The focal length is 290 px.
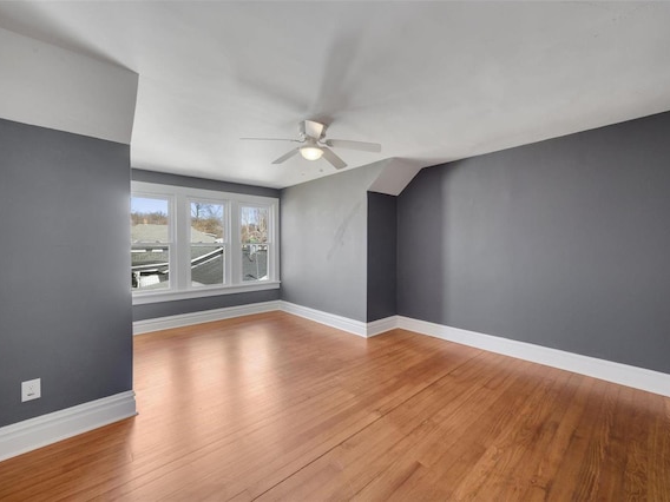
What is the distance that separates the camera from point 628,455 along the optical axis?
1.87m

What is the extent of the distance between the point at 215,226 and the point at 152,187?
114 centimetres

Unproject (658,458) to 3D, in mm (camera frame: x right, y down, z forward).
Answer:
(2034, 1309, 1833)

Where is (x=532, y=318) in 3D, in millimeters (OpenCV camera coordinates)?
(2268, 781, 3344)

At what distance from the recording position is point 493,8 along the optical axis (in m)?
1.41

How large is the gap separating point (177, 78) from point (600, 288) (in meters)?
4.16

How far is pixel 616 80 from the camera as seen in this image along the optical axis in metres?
2.05

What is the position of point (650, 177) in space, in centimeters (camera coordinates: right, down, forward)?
(289, -67, 267)

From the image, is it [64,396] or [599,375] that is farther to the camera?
[599,375]

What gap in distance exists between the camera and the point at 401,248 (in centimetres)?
467

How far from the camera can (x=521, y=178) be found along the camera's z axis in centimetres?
343

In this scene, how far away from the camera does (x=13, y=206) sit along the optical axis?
183cm

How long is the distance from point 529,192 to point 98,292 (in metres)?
4.30

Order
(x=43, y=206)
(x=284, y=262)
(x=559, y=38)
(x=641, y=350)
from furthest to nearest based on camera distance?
(x=284, y=262) → (x=641, y=350) → (x=43, y=206) → (x=559, y=38)

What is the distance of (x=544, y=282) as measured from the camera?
3.27 m

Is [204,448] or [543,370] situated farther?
[543,370]

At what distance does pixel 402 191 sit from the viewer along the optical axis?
4.63 m

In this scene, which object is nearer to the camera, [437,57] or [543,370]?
[437,57]

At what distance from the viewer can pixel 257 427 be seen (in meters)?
2.14

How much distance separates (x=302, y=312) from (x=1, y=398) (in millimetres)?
3873

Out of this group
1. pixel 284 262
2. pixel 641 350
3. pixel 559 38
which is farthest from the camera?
pixel 284 262

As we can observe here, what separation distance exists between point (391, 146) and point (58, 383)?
143 inches

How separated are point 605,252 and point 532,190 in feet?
3.10
